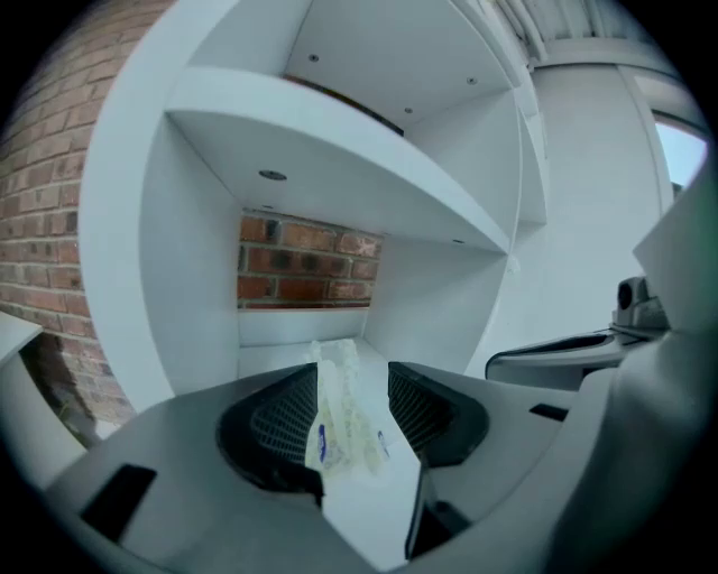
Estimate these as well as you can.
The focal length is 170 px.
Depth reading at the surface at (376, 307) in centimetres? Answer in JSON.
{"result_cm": 35.4}
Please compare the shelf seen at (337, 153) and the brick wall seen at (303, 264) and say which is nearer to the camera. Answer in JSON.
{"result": "shelf"}
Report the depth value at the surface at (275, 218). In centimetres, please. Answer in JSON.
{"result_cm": 30.5}
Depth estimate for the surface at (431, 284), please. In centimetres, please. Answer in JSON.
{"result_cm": 24.1}
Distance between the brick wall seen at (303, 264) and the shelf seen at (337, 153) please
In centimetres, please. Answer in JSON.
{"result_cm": 33.6}
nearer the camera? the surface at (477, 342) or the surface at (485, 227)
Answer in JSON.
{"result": "surface at (485, 227)"}
